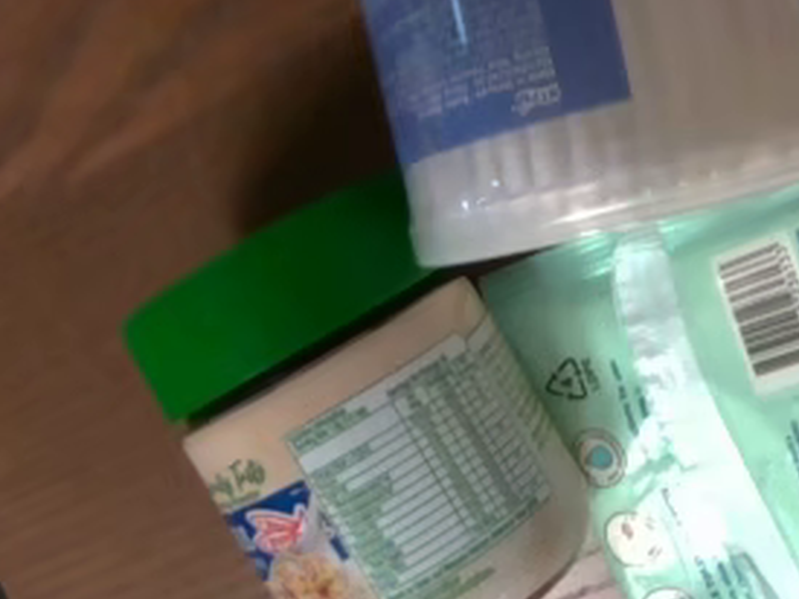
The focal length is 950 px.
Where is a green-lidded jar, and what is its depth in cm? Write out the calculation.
Position in the image: (350, 402)
Opposite edges: (227, 517), (508, 353)
Size in the image = √((508 − 227)² + (517 − 353)²) = 325 px
Real size ≈ 6.1 cm
Distance from the camera = focal length × real size ÷ size in the image = 950 × 6.1 ÷ 325 = 17.8 cm
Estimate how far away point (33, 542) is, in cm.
27.0
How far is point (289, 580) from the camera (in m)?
0.173
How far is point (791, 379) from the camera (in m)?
0.182
